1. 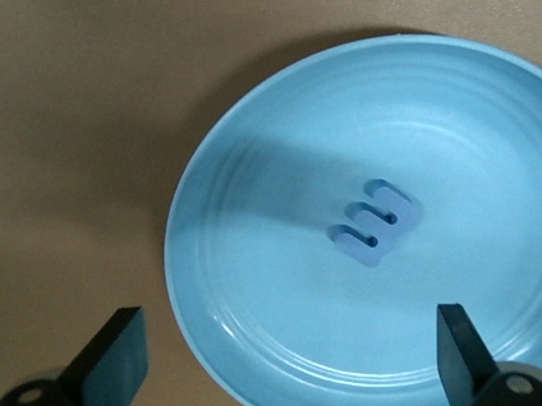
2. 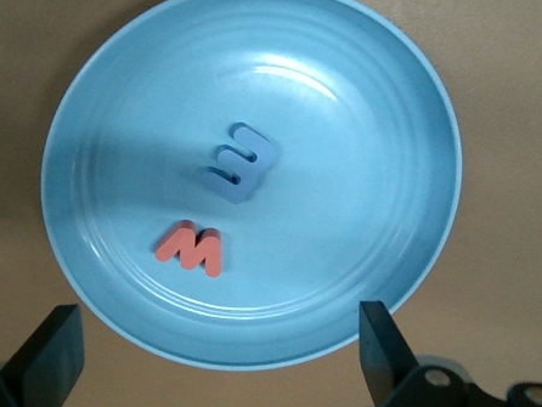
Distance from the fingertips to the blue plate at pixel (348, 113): 11.6 cm.
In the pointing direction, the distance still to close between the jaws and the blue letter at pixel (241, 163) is 6.9 cm.
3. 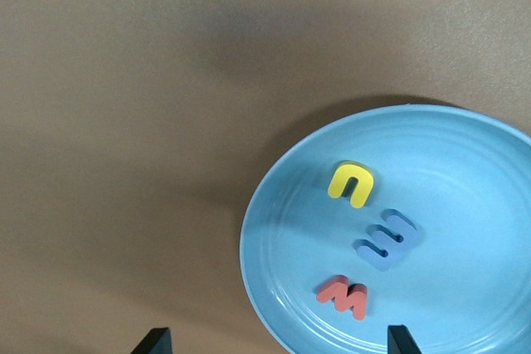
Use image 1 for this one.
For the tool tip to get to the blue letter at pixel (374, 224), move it 3.3 cm right, 1.3 cm up and 5.5 cm forward.
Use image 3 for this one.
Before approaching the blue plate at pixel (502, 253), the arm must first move 13.0 cm right and 2.0 cm up.
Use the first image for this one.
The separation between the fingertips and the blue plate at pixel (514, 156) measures 11.9 cm.
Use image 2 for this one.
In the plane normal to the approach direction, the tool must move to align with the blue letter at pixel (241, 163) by 0.6 cm right and 4.0 cm up.
